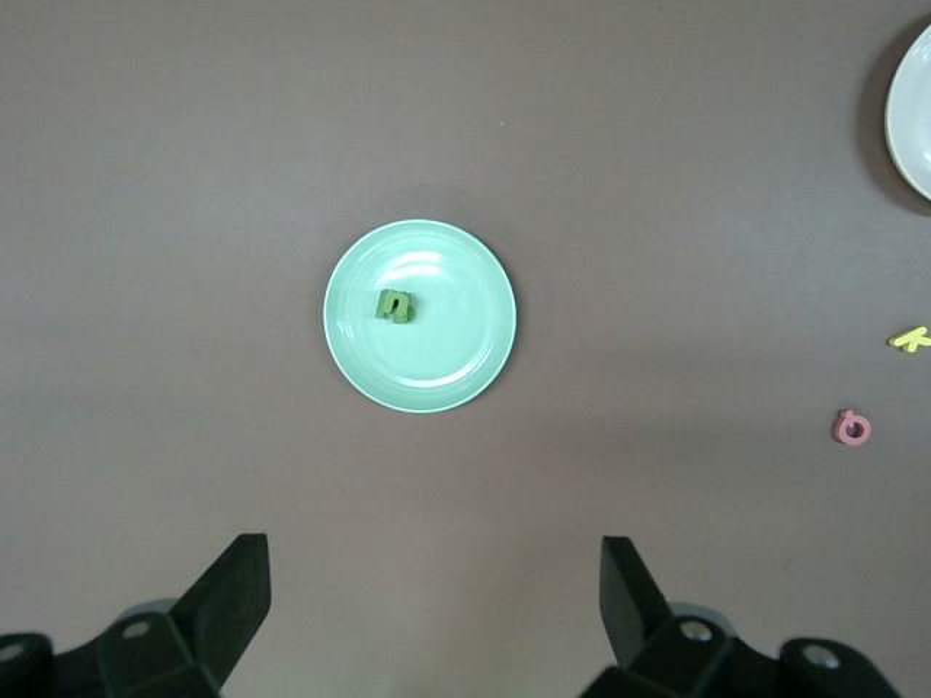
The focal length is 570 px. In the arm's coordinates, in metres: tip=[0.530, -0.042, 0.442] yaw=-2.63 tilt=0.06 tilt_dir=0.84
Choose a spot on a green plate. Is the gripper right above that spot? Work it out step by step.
Green plate: at (466, 362)
Where the gripper would land: (483, 370)
Error right in the picture ≈ -0.019 m
Error up in the picture ≈ 0.007 m
Picture right, in the arm's axes = (cos(yaw), sin(yaw)) = (cos(-2.63), sin(-2.63)) = (-0.872, -0.490)
Picture up, in the arm's axes = (-sin(yaw), cos(yaw)) = (0.490, -0.872)
Move = error right × picture right + error up × picture up = -0.019 × (-0.872, -0.490) + 0.007 × (0.490, -0.872) = (0.020, 0.003) m
Goal = tip + move = (0.530, -0.042) + (0.020, 0.003) = (0.550, -0.039) m
Length of the move = √(0.020² + 0.003²) = 0.02022 m
Lined up (within 0.02 m)? 0.02022 ≥ 0.02, so no
